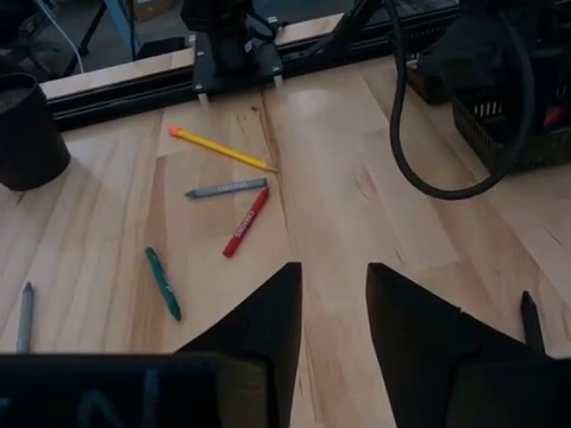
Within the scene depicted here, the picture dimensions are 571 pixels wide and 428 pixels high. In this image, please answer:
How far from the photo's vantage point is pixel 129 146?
1.656ft

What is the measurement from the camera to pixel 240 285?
325mm

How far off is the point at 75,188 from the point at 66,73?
298.6cm

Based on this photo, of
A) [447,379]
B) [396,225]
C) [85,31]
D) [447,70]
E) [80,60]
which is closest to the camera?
[447,379]

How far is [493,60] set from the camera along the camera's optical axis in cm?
27.5

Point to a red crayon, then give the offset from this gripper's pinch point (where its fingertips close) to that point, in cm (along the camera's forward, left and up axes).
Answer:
[244,222], offset (25.8, 5.4, 1.2)

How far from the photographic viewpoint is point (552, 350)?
0.242m

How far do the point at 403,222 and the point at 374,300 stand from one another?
0.841 ft

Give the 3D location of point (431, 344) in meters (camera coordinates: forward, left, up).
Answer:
(0.064, -0.025, -0.022)

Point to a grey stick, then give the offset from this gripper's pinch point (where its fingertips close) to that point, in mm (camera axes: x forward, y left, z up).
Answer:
(225, 188), offset (299, 78, 47)

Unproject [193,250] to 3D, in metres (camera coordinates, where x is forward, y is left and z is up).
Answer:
(0.362, 0.085, -0.034)

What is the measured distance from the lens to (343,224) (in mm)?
349

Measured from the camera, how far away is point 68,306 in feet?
1.133

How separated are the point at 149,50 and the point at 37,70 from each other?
1.324 metres

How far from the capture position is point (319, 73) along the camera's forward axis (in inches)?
21.45

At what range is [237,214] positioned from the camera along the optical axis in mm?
384

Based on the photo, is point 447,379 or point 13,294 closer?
point 447,379

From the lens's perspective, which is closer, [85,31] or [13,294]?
[13,294]

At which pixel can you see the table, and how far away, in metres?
[101,249], 0.387 metres

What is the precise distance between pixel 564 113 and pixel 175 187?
1.389ft
